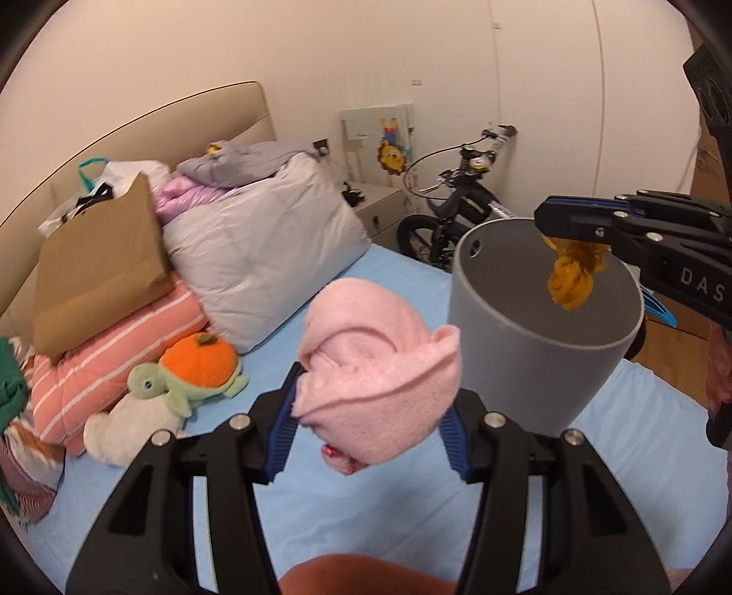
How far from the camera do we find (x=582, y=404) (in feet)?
0.677

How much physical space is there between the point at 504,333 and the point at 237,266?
50.1 cm

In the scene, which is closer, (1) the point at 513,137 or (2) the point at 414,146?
(1) the point at 513,137

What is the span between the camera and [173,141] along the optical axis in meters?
0.666

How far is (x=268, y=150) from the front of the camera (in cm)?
66.7

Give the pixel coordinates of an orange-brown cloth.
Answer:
(366, 577)

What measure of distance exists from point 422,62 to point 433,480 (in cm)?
137.7

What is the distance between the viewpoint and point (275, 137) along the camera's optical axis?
97.9 centimetres

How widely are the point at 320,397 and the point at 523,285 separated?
1.298 ft

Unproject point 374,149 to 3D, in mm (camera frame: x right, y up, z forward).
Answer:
(31, 724, 1248)

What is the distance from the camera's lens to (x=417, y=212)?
4.381ft

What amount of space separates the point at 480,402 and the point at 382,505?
34.9cm

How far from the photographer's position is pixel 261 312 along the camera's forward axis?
56.3cm

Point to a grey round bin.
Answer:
[545,338]

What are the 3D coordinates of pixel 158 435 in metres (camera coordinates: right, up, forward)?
(-0.065, -0.043, 0.061)

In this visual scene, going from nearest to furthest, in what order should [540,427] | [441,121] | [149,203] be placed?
[540,427], [149,203], [441,121]

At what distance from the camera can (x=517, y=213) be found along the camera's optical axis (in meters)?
1.000

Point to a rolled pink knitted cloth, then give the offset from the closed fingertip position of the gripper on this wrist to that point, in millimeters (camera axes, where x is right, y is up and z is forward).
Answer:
[380, 373], offset (4, 13, -54)

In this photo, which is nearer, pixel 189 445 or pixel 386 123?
pixel 189 445

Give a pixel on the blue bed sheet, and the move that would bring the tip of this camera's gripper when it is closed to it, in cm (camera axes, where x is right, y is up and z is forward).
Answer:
[366,513], offset (-0.2, -27.3, 18.3)

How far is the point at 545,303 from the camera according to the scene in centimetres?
38.2
